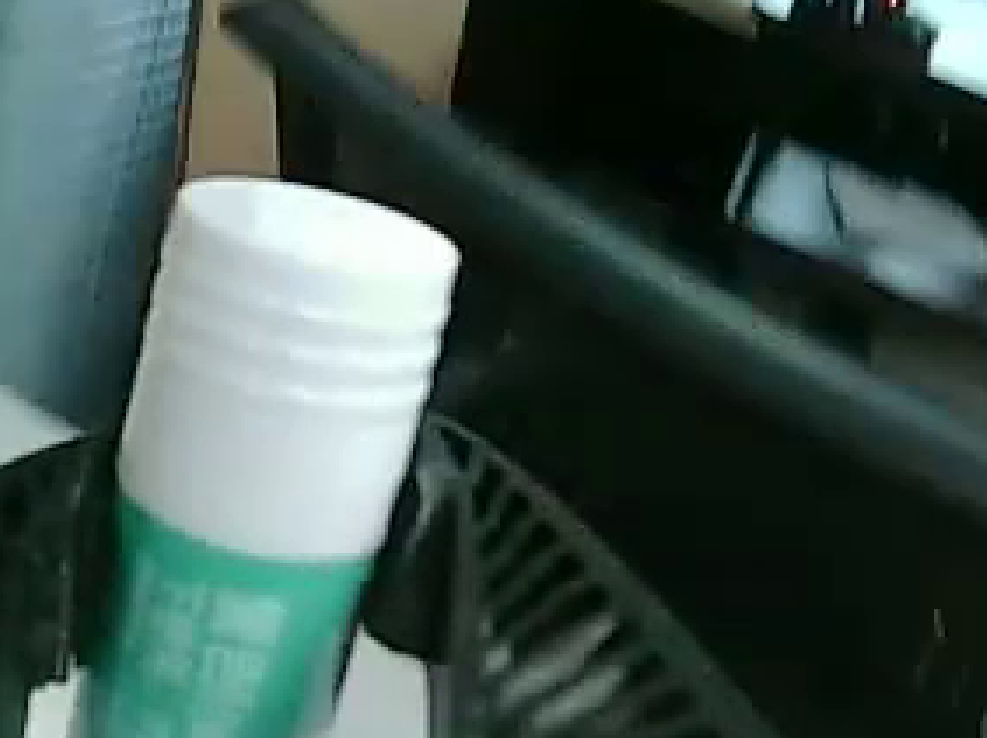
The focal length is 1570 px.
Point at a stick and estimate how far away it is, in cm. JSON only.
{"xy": [250, 571], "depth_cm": 12.3}
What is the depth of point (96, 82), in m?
1.209
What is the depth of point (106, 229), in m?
1.300
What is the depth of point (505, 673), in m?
0.103
